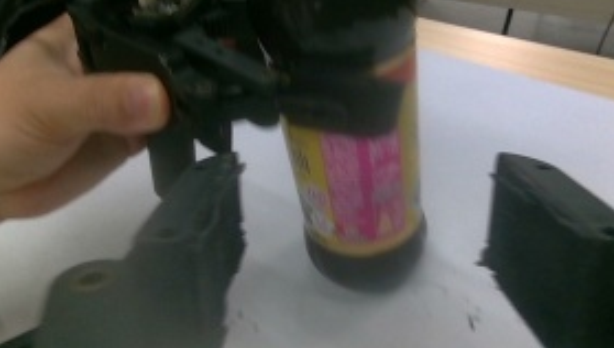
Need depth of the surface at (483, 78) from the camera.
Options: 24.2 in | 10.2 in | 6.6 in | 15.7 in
15.7 in
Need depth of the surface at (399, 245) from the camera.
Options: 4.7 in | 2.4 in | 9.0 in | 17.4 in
9.0 in
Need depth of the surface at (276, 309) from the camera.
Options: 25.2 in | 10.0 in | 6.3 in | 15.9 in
10.0 in
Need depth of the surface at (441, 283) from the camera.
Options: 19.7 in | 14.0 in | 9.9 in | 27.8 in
9.9 in
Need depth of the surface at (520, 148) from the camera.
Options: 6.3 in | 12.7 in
12.7 in
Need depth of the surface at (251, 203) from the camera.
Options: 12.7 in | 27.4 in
12.7 in
